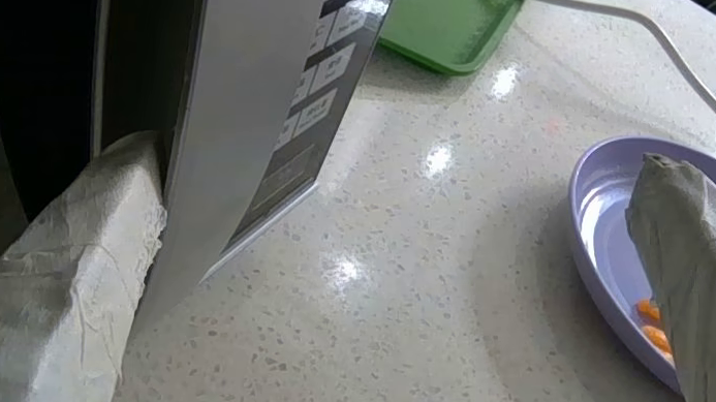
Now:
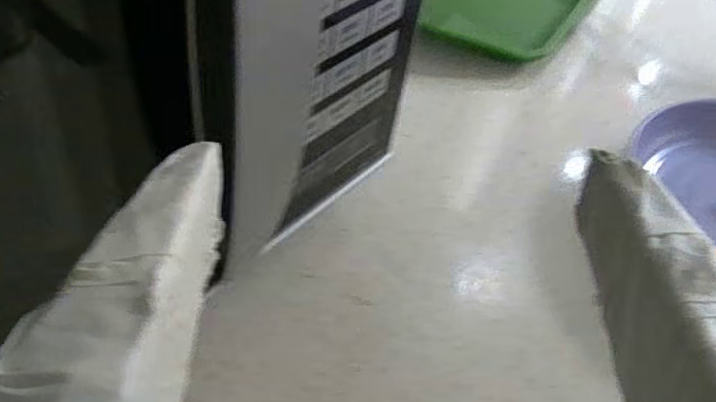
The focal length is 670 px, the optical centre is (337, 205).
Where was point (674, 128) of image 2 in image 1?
[608, 164]
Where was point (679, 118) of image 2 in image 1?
[613, 153]
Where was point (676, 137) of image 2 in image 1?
[609, 174]
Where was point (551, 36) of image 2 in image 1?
[480, 50]
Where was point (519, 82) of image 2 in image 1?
[447, 97]
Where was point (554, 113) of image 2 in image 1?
[485, 137]
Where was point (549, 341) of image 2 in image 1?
out of view
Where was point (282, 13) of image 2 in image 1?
[265, 22]
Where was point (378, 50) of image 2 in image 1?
[335, 63]
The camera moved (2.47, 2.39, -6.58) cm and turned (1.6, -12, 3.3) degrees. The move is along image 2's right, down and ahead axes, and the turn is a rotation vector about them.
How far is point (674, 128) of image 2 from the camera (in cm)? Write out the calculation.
Match in image 1: (608, 164)
Lens distortion: small
Corrected for the turn = (608, 164) rotated by (-1.6, 12, -3.3) degrees = (786, 157)
Disparity in x = 786 − 674 = 112 px
Pixels from centre = 786 − 337 = 449 px
Depth = (focal length × move right − pixels from centre × move ahead) / disparity = (670 × 2.47 − 449 × (-6.58)) / 112 = (1654.9 − (-2954.42)) / 112 = 4609.32 / 112 = 41.2 cm
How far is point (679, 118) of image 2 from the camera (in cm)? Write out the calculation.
Match in image 1: (613, 153)
Lens distortion: small
Corrected for the turn = (613, 153) rotated by (-1.6, 12, -3.3) degrees = (791, 145)
Disparity in x = 791 − 679 = 112 px
Pixels from centre = 791 − 337 = 454 px
Depth = (focal length × move right − pixels from centre × move ahead) / disparity = (670 × 2.47 − 454 × (-6.58)) / 112 = (1654.9 − (-2987.32)) / 112 = 4642.22 / 112 = 41.4 cm
